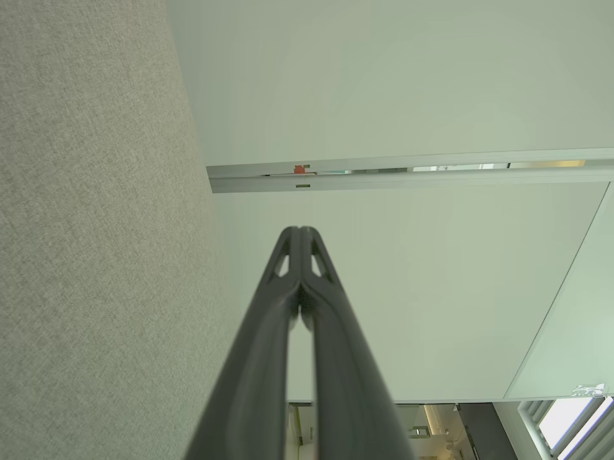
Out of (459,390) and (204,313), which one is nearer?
(204,313)

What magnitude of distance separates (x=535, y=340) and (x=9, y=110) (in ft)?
4.551

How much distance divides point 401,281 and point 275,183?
0.477 meters

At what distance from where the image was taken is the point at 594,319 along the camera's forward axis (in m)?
1.030

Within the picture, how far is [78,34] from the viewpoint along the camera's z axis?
18.0cm

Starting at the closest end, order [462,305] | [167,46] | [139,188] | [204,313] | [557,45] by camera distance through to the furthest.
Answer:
[139,188] < [167,46] < [204,313] < [557,45] < [462,305]

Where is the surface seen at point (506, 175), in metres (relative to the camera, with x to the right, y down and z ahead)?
(0.470, -0.130, 0.749)

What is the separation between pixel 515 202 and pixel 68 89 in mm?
904

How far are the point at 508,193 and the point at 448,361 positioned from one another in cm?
67.3

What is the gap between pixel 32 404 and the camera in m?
0.151

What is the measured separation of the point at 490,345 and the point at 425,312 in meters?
0.295

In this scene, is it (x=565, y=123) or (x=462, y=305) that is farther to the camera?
(x=462, y=305)

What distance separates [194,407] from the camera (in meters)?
0.337

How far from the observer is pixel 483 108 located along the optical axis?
66.1 centimetres

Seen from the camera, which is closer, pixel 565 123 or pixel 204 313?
pixel 204 313

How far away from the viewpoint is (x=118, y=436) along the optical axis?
215 mm

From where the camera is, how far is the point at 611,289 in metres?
0.956

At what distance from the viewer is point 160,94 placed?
0.287m

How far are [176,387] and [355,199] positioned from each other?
23.39 inches

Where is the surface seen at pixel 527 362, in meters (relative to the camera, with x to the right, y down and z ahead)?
(0.794, 0.477, 1.154)

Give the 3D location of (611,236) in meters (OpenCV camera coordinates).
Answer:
(0.816, 0.018, 0.848)

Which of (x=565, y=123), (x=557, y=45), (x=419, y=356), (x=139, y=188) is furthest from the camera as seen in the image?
(x=419, y=356)

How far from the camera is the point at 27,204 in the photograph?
0.484 ft
